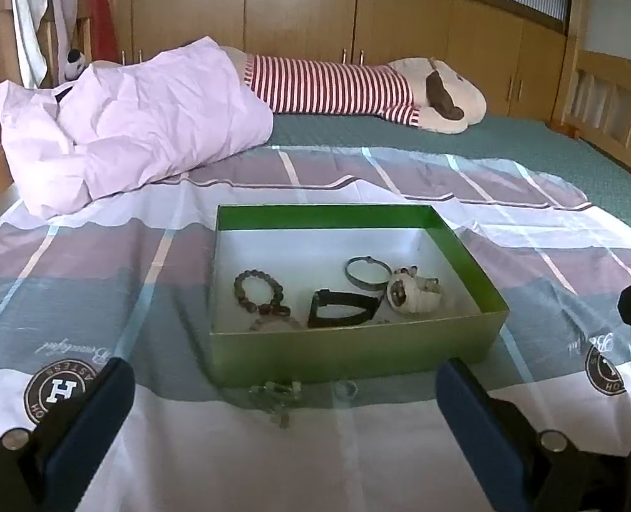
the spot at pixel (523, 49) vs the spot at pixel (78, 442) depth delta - 123.0 cm
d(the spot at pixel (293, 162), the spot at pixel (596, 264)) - 60.8 cm
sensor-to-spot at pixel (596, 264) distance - 54.4 cm
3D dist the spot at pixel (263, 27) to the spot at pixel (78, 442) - 132.0 cm
